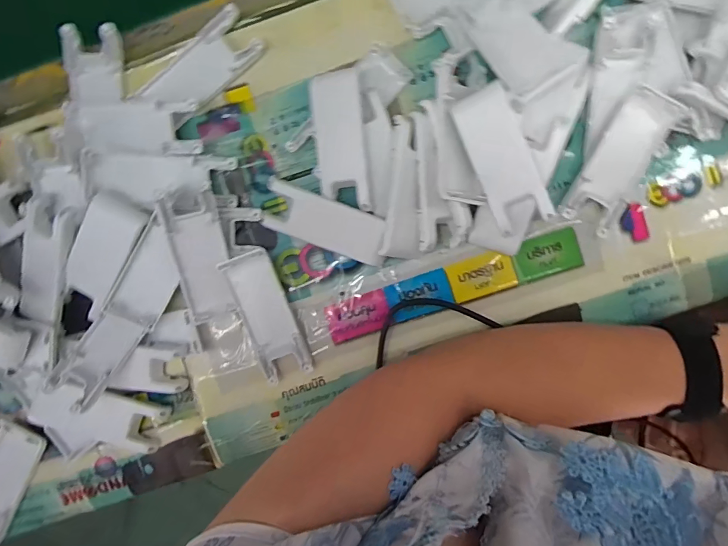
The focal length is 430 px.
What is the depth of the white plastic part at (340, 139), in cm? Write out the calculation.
Opposite edges: (350, 67), (365, 211)
Actual size: about 10.9 cm
Apparent size = sqrt((365 - 350)^2 + (211 - 67)^2) = 145 px
Depth = focal length * actual size / apparent size = 430 * 10.9 / 145 = 32.3 cm
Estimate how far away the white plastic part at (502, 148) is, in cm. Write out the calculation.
Opposite edges: (488, 84), (544, 219)
Actual size: about 10.3 cm
Apparent size = sqrt((544 - 488)^2 + (219 - 84)^2) = 146 px
Depth = focal length * actual size / apparent size = 430 * 10.3 / 146 = 30.3 cm
